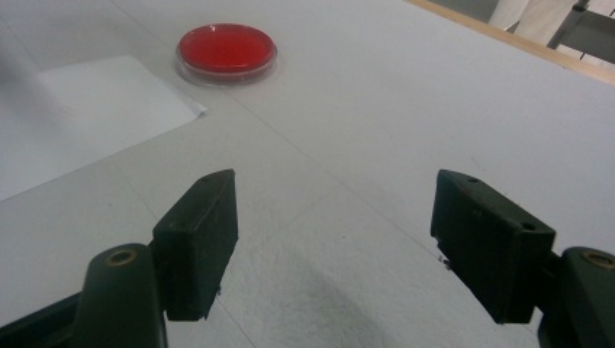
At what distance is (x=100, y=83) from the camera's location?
0.229 m

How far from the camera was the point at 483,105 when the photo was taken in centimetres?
26.0

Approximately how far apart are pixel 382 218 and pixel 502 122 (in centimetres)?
14.9

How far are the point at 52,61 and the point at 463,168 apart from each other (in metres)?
0.312

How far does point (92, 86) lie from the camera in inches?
8.87

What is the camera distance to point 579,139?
24.0cm

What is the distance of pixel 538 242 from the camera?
0.064 meters

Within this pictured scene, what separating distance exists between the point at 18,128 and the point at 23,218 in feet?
0.241

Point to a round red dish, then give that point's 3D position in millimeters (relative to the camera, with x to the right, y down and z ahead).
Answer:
(226, 47), at (-65, -103, 257)

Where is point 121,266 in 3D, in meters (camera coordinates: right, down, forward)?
(-0.036, 0.018, 0.062)

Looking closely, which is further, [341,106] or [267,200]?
[341,106]

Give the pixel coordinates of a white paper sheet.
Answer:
(95, 115)

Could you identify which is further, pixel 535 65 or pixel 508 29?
pixel 508 29

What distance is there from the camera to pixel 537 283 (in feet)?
0.215

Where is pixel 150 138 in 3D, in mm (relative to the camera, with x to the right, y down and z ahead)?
(-98, -22, 197)

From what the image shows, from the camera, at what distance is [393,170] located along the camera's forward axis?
7.84 inches

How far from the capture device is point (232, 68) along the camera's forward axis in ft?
0.767

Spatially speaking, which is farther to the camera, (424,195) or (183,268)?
(424,195)

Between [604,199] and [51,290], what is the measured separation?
0.306m
